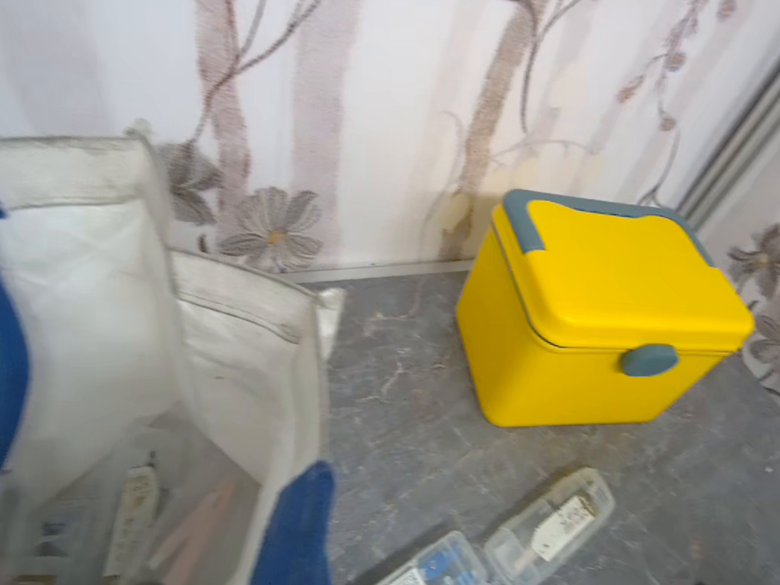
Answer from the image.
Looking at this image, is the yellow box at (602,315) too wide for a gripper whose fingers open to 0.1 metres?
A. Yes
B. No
A.

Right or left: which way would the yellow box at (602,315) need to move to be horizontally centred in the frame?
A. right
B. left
B.

